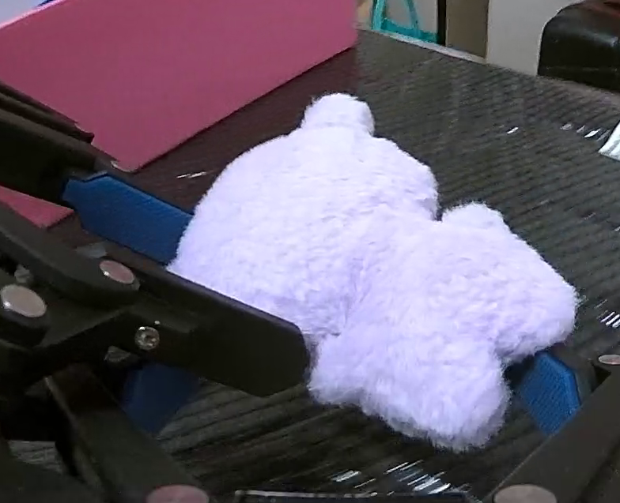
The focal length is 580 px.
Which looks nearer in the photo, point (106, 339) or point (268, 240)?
point (106, 339)

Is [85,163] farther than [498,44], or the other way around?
[498,44]

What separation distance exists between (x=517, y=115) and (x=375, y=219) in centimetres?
23.8

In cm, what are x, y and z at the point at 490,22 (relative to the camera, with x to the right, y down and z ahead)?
(36.9, -46.8, 110.5)

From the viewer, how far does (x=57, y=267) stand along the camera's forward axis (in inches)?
3.53

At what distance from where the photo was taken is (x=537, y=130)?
31.9cm

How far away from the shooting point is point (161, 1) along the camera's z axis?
28.1 centimetres

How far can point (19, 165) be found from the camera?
0.147 meters

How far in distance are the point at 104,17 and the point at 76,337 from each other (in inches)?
8.78

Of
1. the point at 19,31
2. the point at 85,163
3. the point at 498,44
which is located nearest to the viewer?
the point at 85,163

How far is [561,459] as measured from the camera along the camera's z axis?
64mm

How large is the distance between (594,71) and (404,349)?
84.0 cm

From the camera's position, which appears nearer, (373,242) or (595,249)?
(373,242)

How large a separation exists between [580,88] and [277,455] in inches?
11.86

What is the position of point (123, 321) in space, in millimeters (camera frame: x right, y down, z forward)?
(-32, 12, 96)

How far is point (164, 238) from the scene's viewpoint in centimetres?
16.5

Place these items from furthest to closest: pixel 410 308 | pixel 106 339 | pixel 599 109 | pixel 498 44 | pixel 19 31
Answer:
1. pixel 498 44
2. pixel 599 109
3. pixel 19 31
4. pixel 410 308
5. pixel 106 339

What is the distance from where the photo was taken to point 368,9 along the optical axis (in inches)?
49.74

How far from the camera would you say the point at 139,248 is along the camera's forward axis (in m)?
0.165

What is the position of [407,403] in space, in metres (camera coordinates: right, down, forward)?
(0.019, 0.030, 0.114)

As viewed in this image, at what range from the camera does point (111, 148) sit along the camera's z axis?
0.988 feet

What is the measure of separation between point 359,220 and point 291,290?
0.074 feet

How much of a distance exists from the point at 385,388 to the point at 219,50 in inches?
10.43
